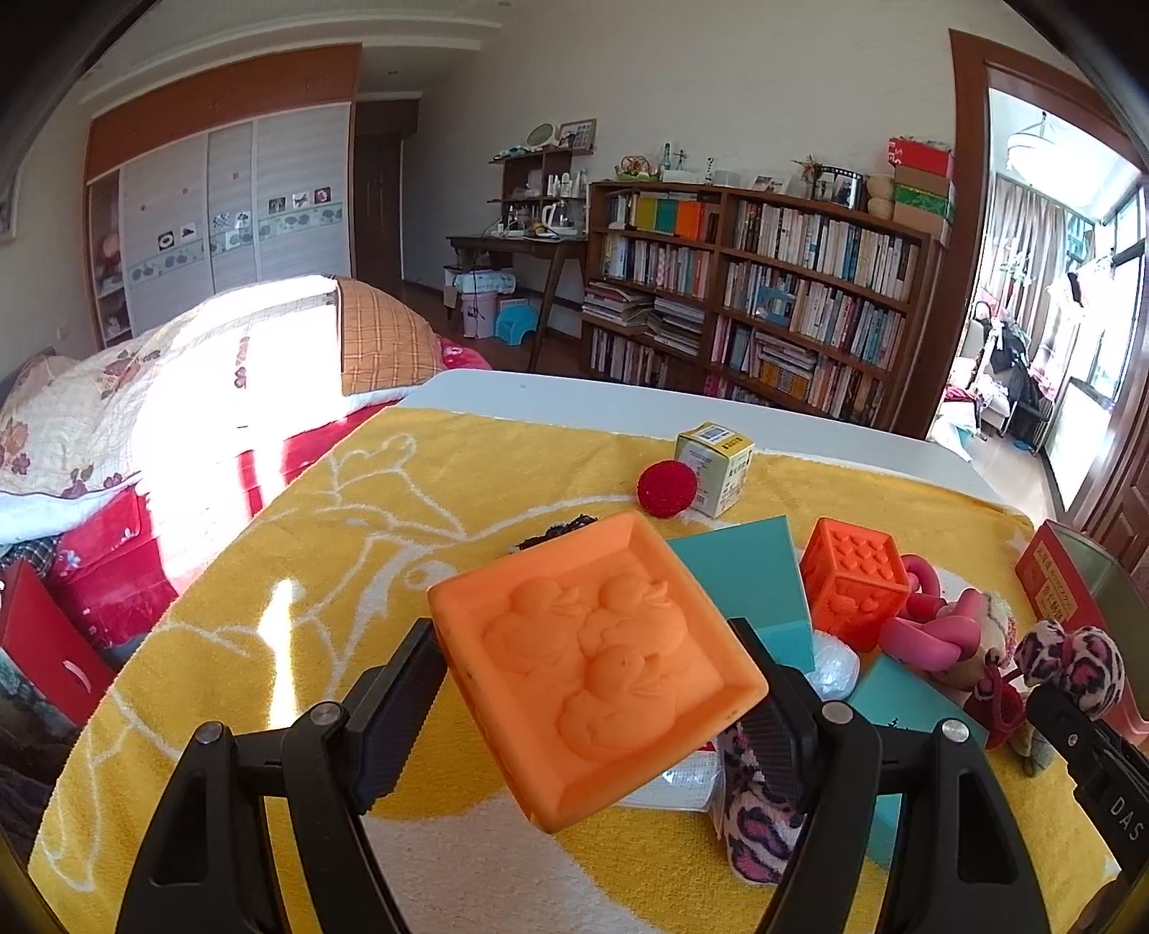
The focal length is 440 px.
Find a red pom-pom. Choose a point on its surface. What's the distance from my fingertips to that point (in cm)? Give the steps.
Where the fingertips would meet: at (580, 621), depth ≈ 13.1 cm
Red pom-pom: at (668, 484), depth ≈ 29.9 cm
Forward = object depth - fingertip depth = 29.9 - 13.1 = 16.8 cm
Right of the fingertips ≈ 6.0 cm
Down from the fingertips ≈ -4.9 cm
Total distance = √(forward² + right² + down²) = √(16.8² + 6.0² + (-4.9)²) = 18.5 cm
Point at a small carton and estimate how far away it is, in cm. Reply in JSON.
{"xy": [716, 452], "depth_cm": 29.2}
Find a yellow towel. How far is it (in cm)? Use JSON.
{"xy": [421, 497], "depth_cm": 31.4}
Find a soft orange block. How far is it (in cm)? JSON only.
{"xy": [592, 659], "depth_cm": 8.2}
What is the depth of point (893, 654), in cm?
17.4
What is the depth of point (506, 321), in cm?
282.4
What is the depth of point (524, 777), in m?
0.07
